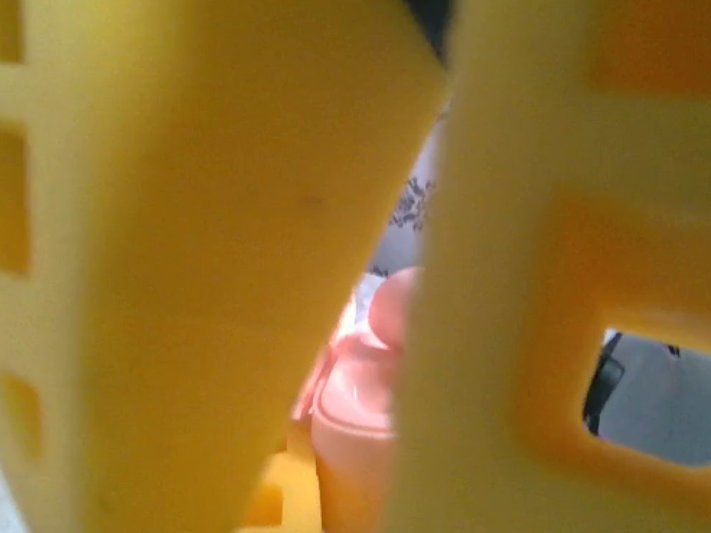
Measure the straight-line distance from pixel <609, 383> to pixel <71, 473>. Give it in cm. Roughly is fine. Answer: 43 cm
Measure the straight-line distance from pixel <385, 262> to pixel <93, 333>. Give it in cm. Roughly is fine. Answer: 72 cm
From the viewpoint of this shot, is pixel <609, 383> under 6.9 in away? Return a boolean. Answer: false
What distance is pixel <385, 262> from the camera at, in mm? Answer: 754 mm
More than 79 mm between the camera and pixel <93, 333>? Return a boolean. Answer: false
